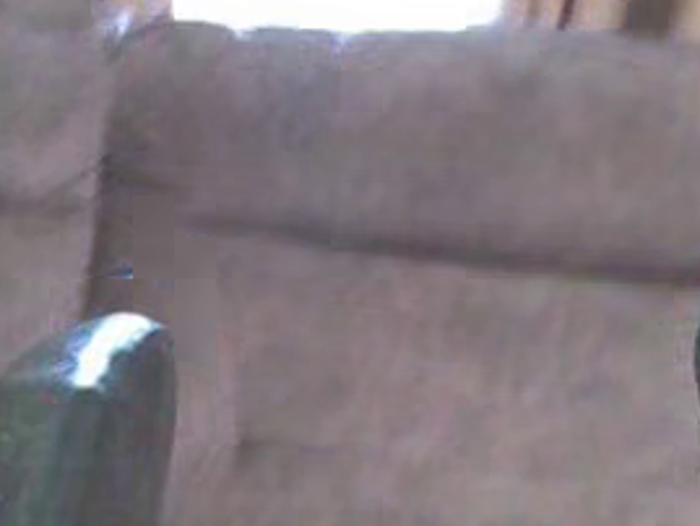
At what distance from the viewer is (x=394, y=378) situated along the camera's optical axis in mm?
860

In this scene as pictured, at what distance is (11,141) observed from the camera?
876mm

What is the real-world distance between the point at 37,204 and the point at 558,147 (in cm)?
43.8

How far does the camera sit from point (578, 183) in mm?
913

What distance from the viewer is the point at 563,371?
0.877 meters

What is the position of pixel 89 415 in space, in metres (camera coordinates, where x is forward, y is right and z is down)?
(0.071, -0.018, 0.010)

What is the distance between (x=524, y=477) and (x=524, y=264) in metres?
0.182

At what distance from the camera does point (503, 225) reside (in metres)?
0.906

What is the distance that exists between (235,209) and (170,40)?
0.553ft

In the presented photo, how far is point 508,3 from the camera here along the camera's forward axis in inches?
44.99

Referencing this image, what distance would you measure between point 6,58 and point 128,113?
0.109 m

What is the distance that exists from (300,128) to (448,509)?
0.337m

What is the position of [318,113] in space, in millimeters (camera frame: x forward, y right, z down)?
(906, -27, -124)

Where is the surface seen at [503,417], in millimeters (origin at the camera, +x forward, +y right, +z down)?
(860, 125, 126)

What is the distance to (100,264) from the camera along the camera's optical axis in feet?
2.904

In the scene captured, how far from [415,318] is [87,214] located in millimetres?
289

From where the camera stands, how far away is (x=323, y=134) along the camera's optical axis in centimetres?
90.2

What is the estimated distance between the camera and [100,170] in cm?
90.0
